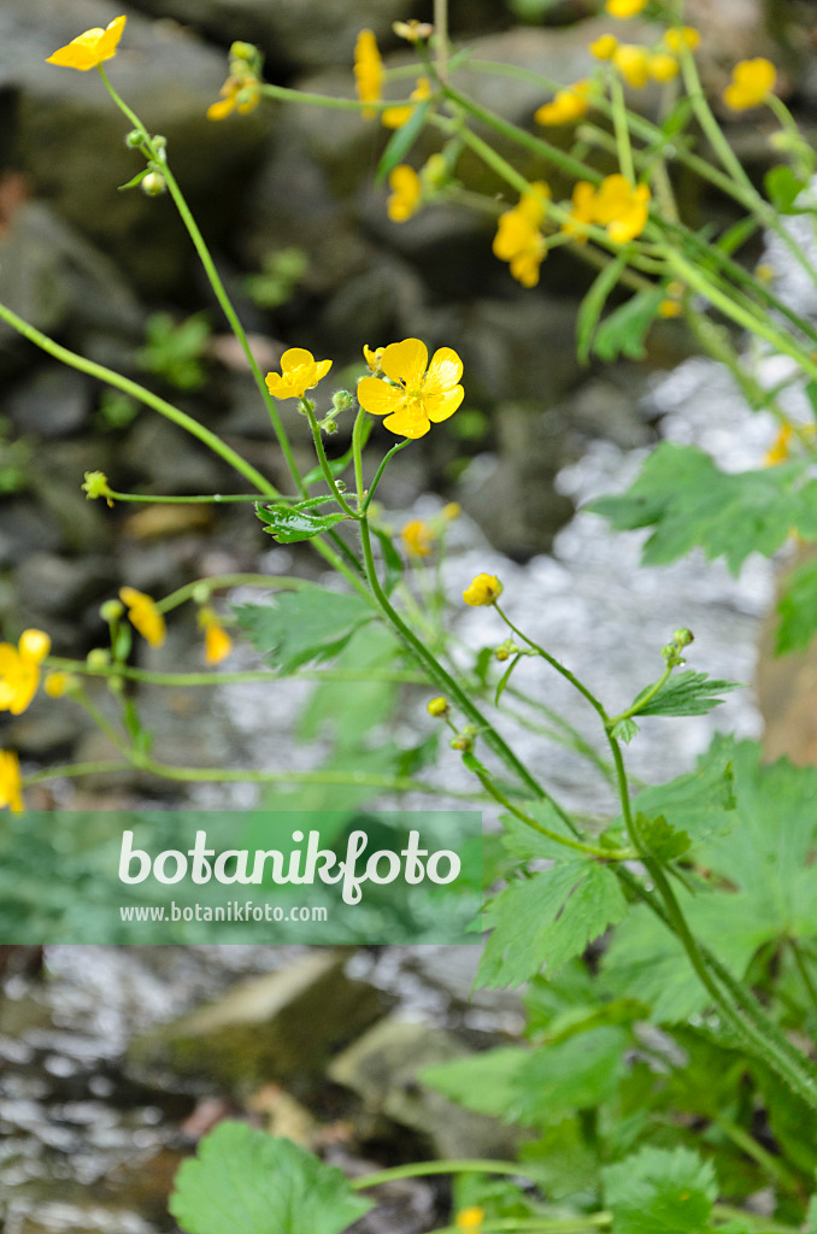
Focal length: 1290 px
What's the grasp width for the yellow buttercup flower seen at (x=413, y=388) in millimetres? 24 mm
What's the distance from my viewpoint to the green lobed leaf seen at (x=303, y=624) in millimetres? 422 mm
